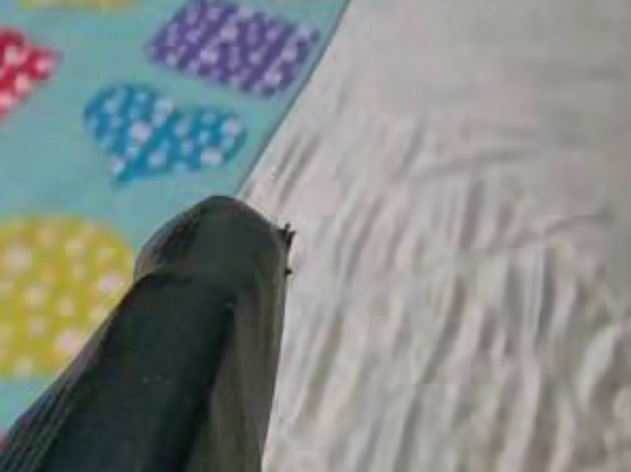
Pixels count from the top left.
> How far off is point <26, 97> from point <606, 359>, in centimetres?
50.0 cm
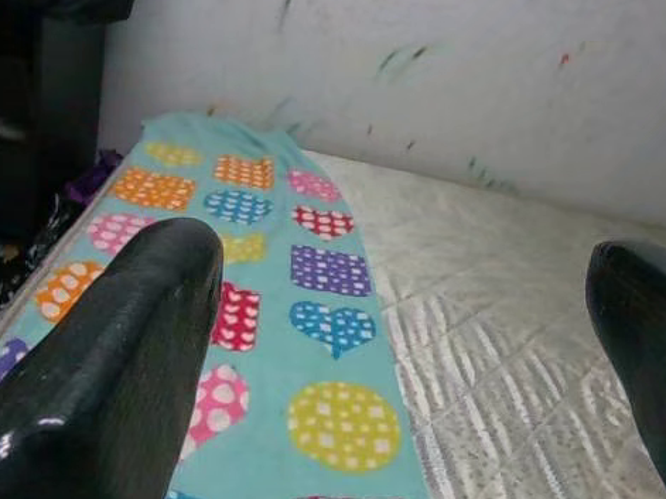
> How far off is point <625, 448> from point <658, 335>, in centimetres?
79.1 cm
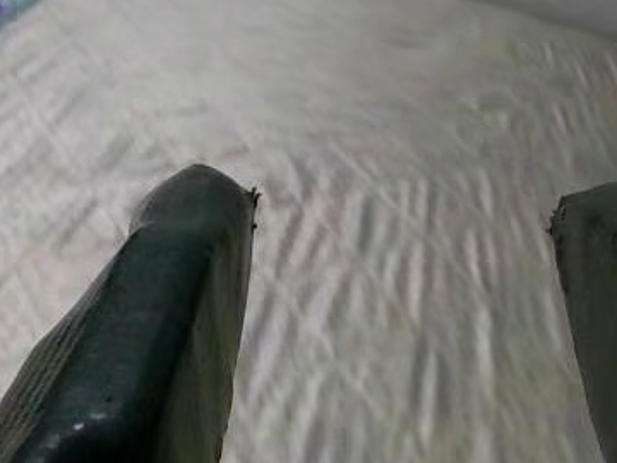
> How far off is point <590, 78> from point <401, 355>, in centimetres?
78.5 cm
